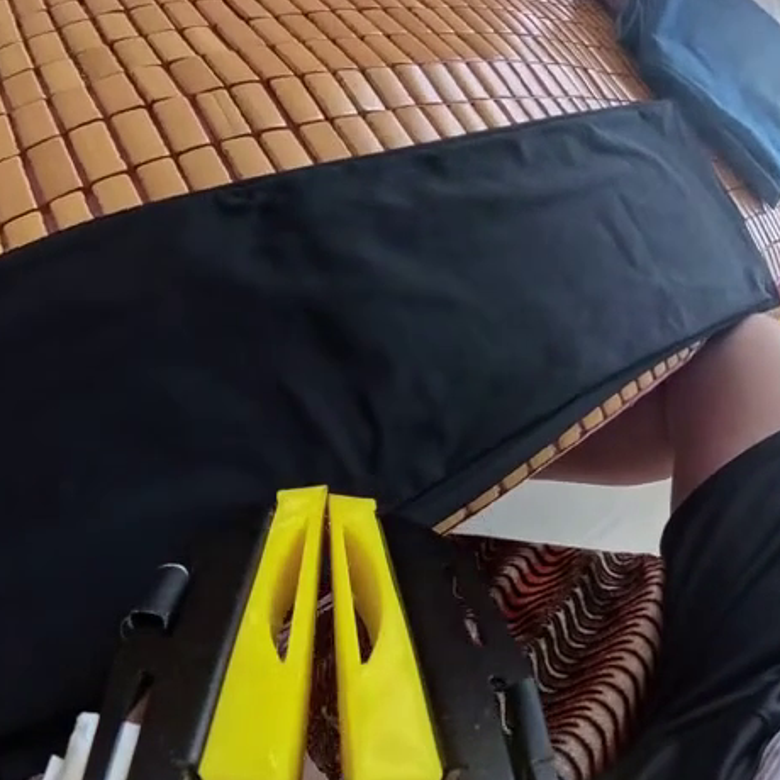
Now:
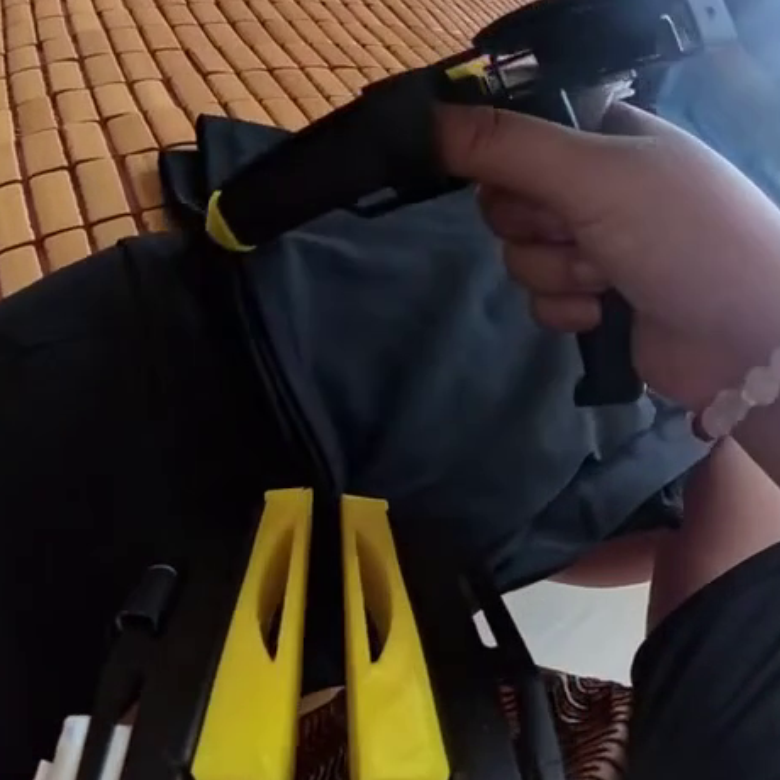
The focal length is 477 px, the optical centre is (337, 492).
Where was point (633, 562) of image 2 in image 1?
[654, 456]
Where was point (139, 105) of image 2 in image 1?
[195, 50]
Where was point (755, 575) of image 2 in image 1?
[765, 457]
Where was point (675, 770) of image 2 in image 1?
[705, 624]
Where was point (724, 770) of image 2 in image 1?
[748, 621]
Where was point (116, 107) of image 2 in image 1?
[173, 52]
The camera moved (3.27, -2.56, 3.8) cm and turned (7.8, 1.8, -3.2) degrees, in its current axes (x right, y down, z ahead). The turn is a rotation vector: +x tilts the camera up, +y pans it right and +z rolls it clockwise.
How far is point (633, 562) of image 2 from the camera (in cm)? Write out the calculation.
In image 1: (654, 456)
Lens distortion: too large to triangulate
Depth by eye ≈ 40.3 cm
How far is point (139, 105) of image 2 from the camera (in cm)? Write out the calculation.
In image 1: (195, 50)
Lens distortion: too large to triangulate
Depth by eye ≈ 20.4 cm
